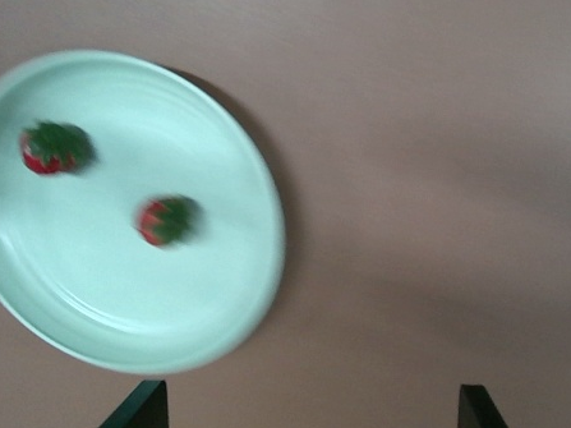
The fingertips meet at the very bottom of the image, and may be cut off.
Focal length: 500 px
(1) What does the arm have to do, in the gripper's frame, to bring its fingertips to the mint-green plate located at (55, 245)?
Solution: Left: 179 mm, up: 35 mm and forward: 159 mm
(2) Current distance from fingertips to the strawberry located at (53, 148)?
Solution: Approximately 225 mm
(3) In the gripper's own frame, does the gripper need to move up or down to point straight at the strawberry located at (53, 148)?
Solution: Up
